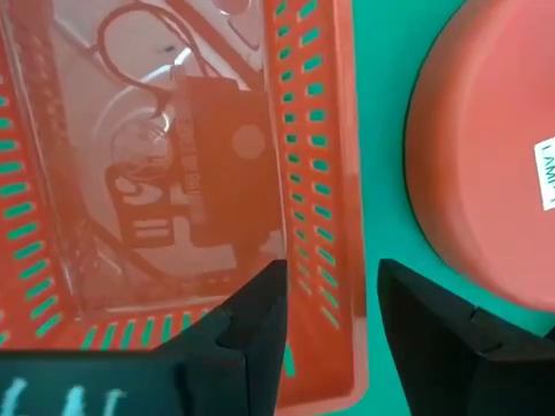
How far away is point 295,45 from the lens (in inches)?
4.42

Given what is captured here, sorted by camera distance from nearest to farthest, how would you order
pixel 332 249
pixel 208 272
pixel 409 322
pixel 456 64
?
pixel 409 322 → pixel 332 249 → pixel 456 64 → pixel 208 272

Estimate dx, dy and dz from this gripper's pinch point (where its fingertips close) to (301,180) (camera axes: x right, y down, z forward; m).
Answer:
(-0.008, -0.028, 0.017)

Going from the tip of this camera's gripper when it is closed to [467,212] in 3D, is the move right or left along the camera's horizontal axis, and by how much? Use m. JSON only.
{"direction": "right", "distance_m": 0.054}

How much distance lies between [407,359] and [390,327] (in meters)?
0.011

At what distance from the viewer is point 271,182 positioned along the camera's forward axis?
146mm

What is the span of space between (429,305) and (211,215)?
0.093m

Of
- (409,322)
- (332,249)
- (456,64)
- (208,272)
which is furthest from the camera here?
(208,272)

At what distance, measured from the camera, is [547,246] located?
0.453 feet

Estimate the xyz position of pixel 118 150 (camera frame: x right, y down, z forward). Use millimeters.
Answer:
(-57, -20, 137)

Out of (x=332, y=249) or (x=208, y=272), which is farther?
(x=208, y=272)

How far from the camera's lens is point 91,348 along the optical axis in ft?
0.443

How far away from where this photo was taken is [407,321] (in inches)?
3.25

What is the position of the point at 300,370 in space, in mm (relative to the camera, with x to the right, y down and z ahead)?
(7, 50, 115)

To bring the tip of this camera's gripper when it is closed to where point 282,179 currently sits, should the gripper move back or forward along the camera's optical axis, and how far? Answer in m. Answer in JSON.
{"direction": "forward", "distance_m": 0.037}

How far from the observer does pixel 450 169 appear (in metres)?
0.132

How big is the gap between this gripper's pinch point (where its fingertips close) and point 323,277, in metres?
0.009

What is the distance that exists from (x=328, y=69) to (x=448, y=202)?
7.4cm

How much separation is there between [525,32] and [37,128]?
171mm

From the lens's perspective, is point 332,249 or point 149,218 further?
point 149,218

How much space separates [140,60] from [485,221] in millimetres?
136

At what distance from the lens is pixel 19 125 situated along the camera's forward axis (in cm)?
12.8

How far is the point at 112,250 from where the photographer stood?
0.472 ft

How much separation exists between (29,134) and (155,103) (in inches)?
1.69

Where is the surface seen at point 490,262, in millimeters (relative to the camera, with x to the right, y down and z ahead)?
(82, 21, 140)

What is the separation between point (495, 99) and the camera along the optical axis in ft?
0.417

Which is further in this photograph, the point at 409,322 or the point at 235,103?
the point at 235,103
